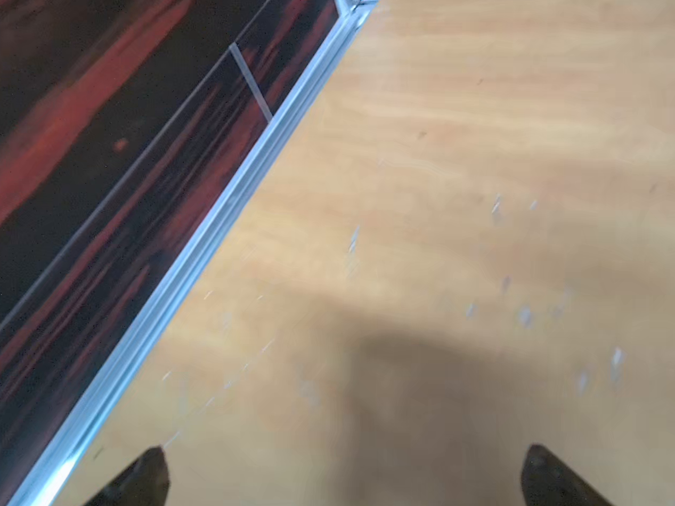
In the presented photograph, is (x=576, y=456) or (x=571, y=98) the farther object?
(x=571, y=98)

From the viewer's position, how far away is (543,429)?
0.486 feet

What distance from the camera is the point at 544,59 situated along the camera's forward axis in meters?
0.259

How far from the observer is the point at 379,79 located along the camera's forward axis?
1.015 feet

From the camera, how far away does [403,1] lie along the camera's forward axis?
0.365 m

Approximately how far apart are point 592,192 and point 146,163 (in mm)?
319

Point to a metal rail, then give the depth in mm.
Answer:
[202,246], 280 mm

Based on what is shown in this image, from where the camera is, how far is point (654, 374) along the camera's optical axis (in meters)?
0.146

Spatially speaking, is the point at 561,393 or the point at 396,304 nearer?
the point at 561,393

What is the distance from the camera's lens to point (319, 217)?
25.0 cm

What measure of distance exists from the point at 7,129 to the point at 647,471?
36.4 cm

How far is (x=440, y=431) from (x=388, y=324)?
5.4 centimetres

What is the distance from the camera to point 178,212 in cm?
32.8

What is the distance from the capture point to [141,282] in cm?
30.2

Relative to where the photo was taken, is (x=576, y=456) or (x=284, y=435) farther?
(x=284, y=435)

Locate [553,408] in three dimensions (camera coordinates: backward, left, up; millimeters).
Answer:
(-151, -91, -62)

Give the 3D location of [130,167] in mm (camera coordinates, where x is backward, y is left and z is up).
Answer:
(-292, 168, 65)

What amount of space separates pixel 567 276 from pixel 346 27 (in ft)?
1.057
